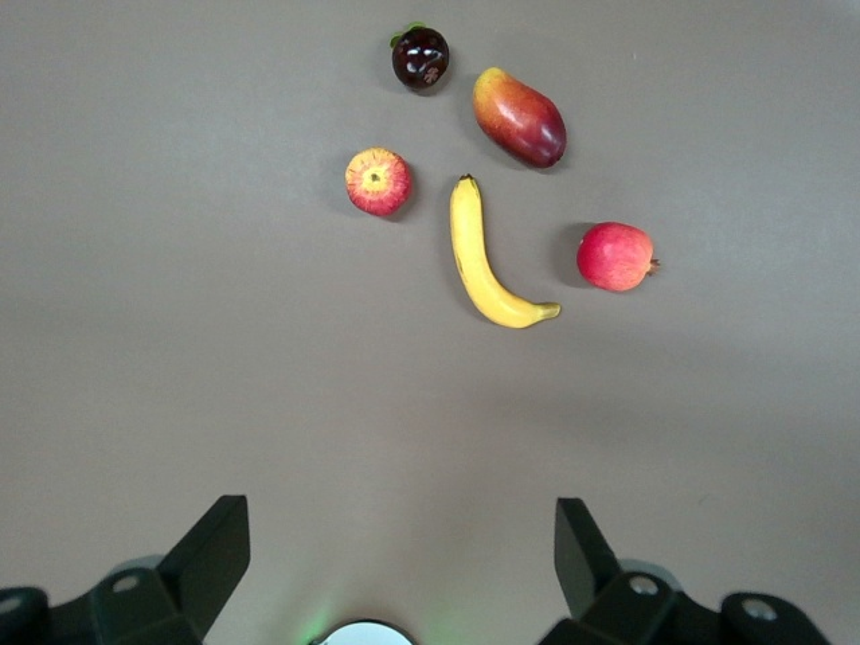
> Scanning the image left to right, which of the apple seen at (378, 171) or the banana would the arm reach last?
The banana.
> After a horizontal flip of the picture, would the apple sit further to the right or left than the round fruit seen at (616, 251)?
Right.
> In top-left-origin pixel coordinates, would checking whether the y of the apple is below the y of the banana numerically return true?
Yes.
